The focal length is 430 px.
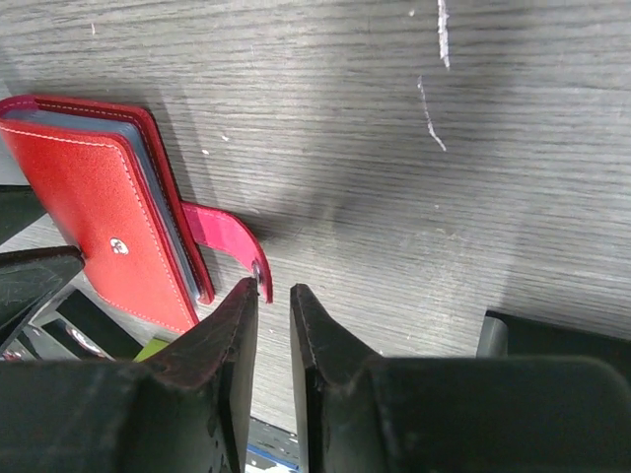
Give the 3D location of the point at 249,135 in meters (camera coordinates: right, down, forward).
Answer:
(-0.021, -0.032, 0.135)

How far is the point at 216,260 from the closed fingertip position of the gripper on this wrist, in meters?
0.051

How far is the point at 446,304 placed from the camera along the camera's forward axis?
153mm

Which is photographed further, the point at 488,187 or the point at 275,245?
the point at 275,245

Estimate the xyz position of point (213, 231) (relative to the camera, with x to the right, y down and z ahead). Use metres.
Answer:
(-0.042, -0.002, 0.172)

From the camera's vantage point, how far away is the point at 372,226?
5.58 inches

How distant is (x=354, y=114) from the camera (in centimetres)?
11.7

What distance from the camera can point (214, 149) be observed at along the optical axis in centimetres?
14.5

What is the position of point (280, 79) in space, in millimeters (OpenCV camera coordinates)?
(-10, -44, 118)

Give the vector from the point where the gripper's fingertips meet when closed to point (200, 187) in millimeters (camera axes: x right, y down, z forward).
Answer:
(-29, -36, 12)

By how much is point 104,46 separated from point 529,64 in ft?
0.404

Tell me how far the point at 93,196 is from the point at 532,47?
146 mm

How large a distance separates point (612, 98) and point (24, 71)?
0.188 m

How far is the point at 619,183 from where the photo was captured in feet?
0.341

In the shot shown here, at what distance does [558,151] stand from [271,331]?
0.499ft

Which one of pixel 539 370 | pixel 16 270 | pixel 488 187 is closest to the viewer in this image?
pixel 539 370

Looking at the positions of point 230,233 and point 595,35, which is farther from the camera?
point 230,233

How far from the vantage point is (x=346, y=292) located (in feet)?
0.557

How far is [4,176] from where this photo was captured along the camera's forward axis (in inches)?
8.55

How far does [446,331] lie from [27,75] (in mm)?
188

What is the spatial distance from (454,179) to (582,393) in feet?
0.298

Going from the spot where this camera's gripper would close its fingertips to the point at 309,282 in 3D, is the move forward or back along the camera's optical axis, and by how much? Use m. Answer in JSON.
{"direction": "forward", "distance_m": 0.026}

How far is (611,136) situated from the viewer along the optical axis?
0.098 m

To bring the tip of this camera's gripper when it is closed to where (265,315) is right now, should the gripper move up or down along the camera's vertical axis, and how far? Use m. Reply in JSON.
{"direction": "down", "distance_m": 0.021}

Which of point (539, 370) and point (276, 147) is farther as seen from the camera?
point (276, 147)

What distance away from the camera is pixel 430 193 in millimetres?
125

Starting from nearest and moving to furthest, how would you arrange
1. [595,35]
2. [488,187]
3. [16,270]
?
[595,35]
[488,187]
[16,270]
